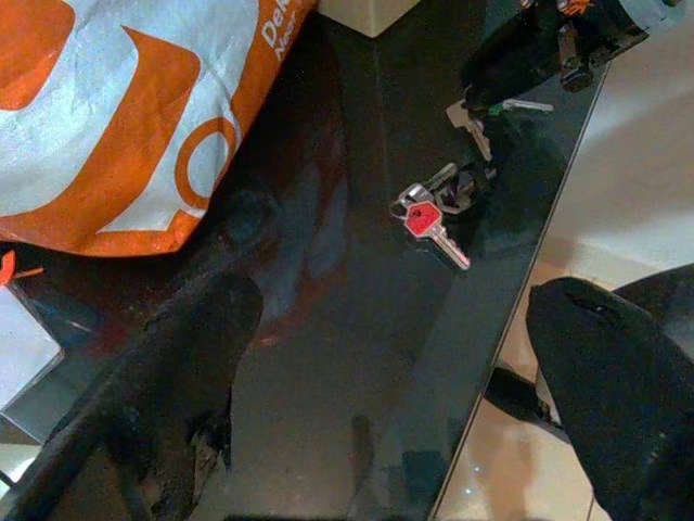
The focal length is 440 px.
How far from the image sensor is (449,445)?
0.237 m

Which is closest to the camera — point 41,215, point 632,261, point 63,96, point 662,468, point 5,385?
point 662,468

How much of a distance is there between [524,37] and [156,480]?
0.897 ft

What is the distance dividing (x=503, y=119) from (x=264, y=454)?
0.268 m

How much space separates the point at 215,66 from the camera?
252 mm

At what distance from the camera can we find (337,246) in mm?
287

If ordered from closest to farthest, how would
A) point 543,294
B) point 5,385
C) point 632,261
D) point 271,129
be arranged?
point 543,294, point 5,385, point 271,129, point 632,261

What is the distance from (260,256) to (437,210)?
0.118m

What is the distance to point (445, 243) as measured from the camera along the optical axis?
0.270 metres

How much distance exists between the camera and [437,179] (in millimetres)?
294

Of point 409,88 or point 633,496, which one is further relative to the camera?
point 409,88

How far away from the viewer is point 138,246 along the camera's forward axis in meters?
0.266

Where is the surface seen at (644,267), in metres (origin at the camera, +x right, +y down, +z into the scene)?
(0.542, 0.013, 0.811)

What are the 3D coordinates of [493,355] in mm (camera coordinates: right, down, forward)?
(82, 54, 253)

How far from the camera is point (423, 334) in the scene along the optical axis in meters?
0.260

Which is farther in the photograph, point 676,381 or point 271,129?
point 271,129

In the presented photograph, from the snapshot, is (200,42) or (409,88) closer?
(200,42)

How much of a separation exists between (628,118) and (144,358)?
0.660 metres

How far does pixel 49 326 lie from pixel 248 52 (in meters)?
0.217

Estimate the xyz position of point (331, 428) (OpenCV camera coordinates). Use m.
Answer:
(-0.011, 0.093, 0.245)

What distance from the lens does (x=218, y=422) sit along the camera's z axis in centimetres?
8.0

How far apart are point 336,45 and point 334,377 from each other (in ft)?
0.871

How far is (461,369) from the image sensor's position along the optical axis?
0.251 meters
